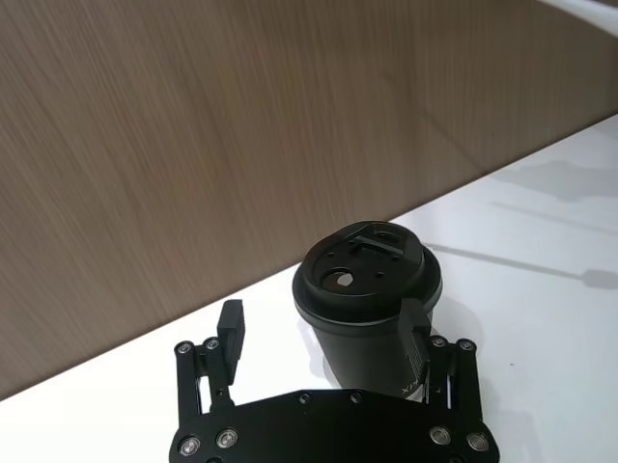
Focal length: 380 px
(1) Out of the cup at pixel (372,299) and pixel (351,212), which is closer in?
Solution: cup at pixel (372,299)
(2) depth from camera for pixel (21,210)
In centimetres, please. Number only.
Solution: 28.3
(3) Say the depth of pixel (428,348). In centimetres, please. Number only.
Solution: 14.7
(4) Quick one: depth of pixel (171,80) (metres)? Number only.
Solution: 0.292
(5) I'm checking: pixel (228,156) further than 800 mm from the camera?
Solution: no
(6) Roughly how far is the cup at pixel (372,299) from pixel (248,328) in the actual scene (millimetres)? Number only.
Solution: 192
